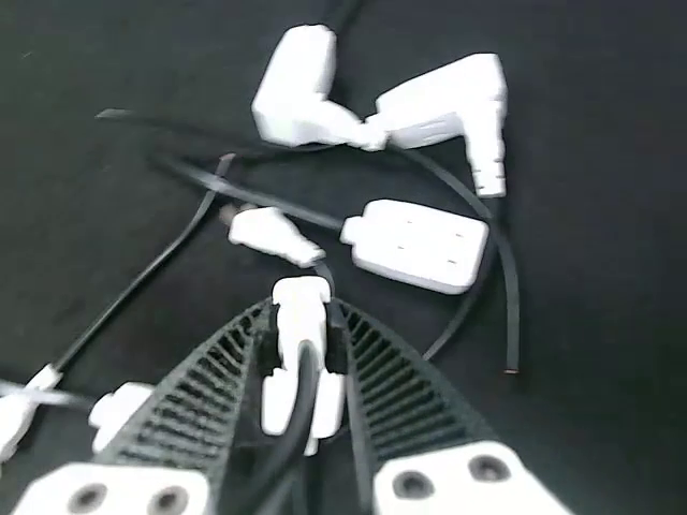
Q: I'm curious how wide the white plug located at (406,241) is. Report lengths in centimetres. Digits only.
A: 3.3
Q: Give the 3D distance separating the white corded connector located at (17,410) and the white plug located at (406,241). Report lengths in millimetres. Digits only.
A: 186
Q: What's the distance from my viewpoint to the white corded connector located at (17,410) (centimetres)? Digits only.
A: 21.6
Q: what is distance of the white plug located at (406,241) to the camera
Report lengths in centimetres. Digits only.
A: 19.8
